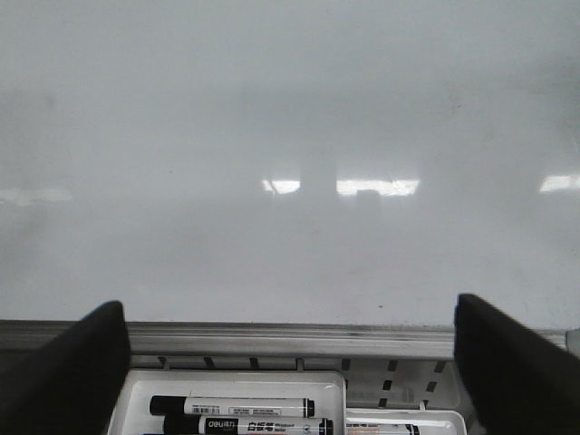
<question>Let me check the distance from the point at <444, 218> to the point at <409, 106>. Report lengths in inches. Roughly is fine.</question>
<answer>About 3 in.</answer>
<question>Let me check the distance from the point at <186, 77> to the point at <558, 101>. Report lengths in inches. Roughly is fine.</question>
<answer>About 8 in.</answer>
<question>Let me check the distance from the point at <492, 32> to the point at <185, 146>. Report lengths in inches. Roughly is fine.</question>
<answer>About 7 in.</answer>
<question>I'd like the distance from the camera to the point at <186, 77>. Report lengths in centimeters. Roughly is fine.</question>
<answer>About 25 cm.</answer>
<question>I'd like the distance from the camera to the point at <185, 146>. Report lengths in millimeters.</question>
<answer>About 257 mm.</answer>
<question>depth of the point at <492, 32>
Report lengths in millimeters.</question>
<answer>About 238 mm.</answer>
